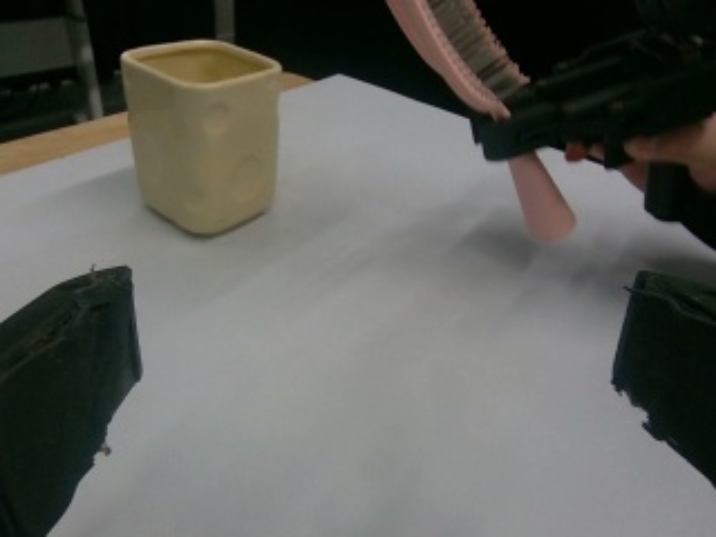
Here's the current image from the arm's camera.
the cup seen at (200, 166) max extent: 14 centimeters.
